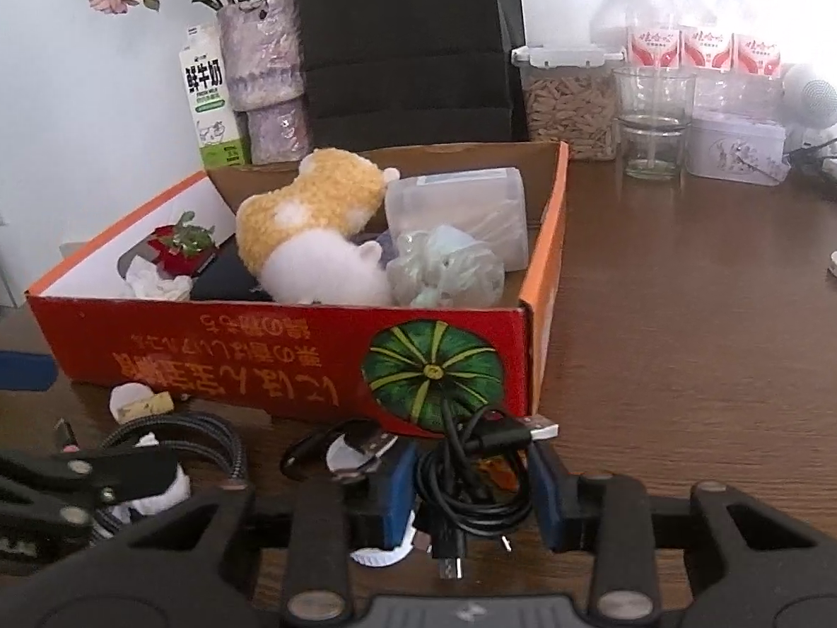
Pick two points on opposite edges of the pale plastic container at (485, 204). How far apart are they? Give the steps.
Actual size: about 8.3 cm
Opposite edges: (389, 229), (526, 217)
Size in pixels = sqrt((526 - 389)^2 + (229 - 217)^2) = 138 px
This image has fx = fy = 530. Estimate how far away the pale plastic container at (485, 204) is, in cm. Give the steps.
Distance from the camera = focal length * actual size / size in pixels = 530 * 8.3 / 138 = 31.9 cm
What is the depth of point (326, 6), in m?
0.524
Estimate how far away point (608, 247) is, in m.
0.378
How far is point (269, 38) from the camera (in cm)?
55.6
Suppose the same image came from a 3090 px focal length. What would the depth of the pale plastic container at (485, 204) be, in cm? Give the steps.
Distance from the camera = focal length * actual size / size in pixels = 3090 * 8.3 / 138 = 185.8 cm
